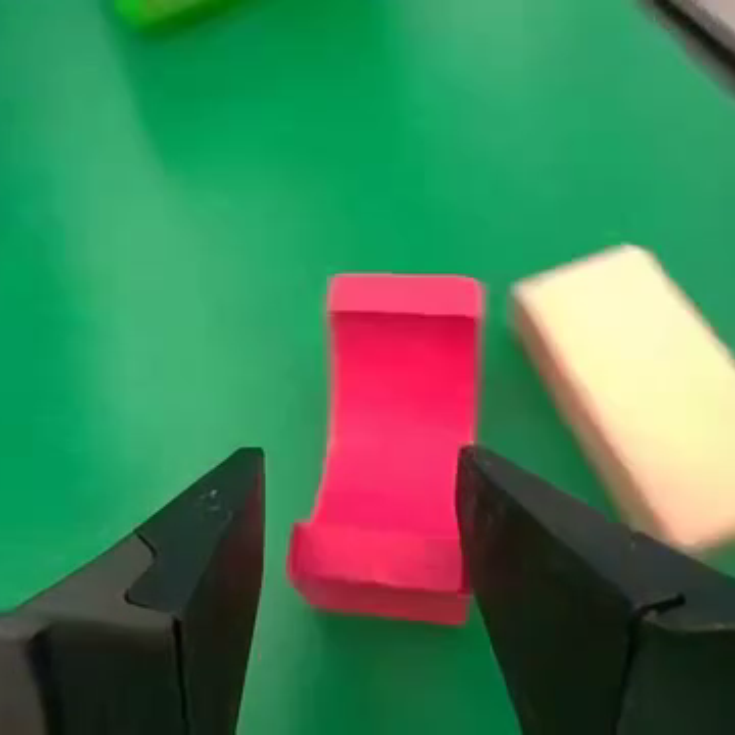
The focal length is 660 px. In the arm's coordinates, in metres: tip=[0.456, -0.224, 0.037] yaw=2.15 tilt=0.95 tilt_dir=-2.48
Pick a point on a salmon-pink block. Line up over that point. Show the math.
Salmon-pink block: pixel (372, 550)
Going straight down, the gripper lands at: (365, 529)
Error right in the image ≈ 0.001 m
Error up in the image ≈ -0.007 m
Image right, in the arm's axes = (cos(yaw), sin(yaw)) = (cos(2.15), sin(2.15)) = (-0.547, 0.837)
Image up, in the arm's axes = (-sin(yaw), cos(yaw)) = (-0.837, -0.547)
Move = error right * image right + error up * image up = 0.001 * (-0.547, 0.837) + (-0.007) * (-0.837, -0.547) = (0.005, 0.005) m
Goal = tip + move = (0.456, -0.224) + (0.005, 0.005) = (0.461, -0.219) m
Length of the move = sqrt(0.005^2 + 0.005^2) = 0.007 m
Lined up to begin with (within 0.02 m)? 0.007 < 0.02, so yes
